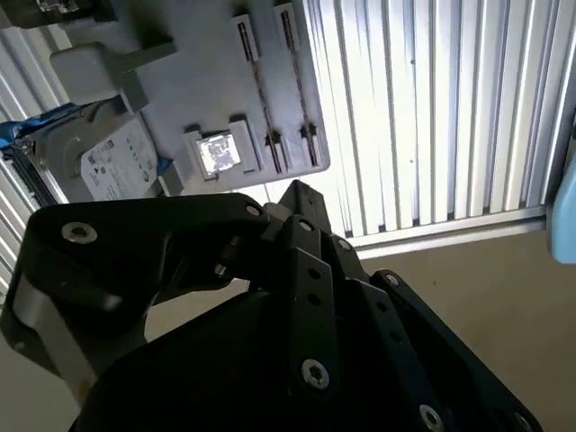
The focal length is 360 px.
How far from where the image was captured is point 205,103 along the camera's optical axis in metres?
0.338

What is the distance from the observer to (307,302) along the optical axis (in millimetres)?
80

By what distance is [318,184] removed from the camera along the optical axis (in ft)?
1.281

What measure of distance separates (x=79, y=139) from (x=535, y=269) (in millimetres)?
524

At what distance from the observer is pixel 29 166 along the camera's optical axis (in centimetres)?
21.4

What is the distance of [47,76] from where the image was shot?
13.16 inches

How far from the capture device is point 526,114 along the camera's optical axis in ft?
1.139

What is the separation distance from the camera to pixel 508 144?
0.363 metres

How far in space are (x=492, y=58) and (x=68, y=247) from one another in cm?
37.3

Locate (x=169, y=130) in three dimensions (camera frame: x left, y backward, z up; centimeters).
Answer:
(11.6, -35.2, 8.5)

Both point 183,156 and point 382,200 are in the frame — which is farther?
point 382,200

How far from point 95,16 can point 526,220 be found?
485mm

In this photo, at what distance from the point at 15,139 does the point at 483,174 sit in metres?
0.409

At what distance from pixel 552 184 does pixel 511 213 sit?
0.050 m

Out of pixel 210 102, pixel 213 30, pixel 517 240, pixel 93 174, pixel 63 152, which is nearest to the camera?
pixel 63 152

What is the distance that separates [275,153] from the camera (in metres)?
0.348

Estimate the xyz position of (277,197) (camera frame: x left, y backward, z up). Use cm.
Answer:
(1.1, -39.9, 2.0)

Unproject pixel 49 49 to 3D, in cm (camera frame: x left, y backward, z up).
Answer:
(21.6, -32.1, 15.2)

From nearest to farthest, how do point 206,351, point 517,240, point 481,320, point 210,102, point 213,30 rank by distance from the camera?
point 206,351
point 213,30
point 210,102
point 517,240
point 481,320

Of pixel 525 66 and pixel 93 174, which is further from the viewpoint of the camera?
pixel 525 66

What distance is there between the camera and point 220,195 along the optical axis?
4.36 inches

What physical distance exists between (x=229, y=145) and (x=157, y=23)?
4.76 inches

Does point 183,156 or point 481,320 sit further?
point 481,320
